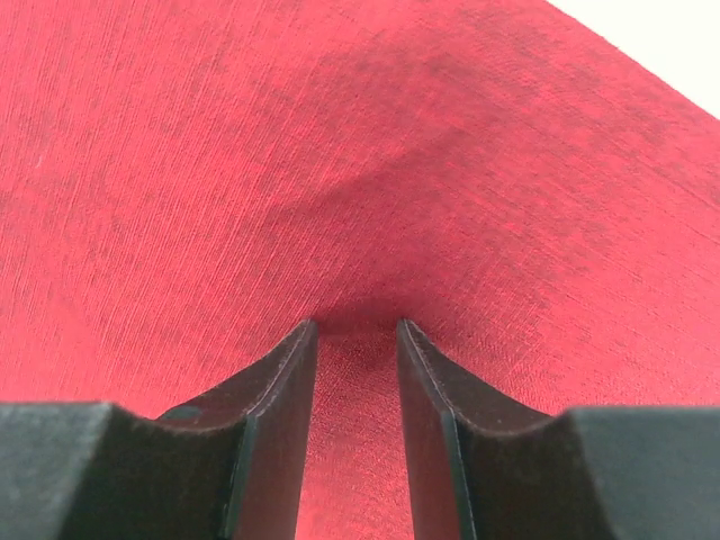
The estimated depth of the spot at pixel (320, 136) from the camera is 5 in.
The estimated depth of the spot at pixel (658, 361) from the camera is 6 in.
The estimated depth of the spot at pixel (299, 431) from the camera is 4 in.
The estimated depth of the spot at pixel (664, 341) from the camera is 6 in.
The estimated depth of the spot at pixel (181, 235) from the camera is 6 in.
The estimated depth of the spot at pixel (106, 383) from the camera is 7 in.
